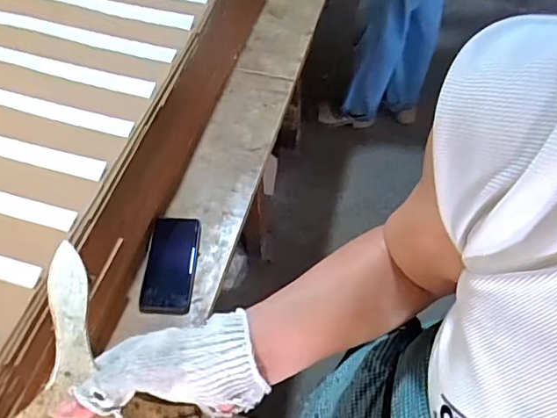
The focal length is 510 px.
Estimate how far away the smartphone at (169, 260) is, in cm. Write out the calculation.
Opposite edges: (177, 218), (162, 314)
Actual size across the line of sight: about 15.6 cm
Size in pixels = sqrt((177 - 162)^2 + (314 - 218)^2) = 97 px
Depth = focal length * actual size / size in pixels = 510 * 15.6 / 97 = 82.0 cm
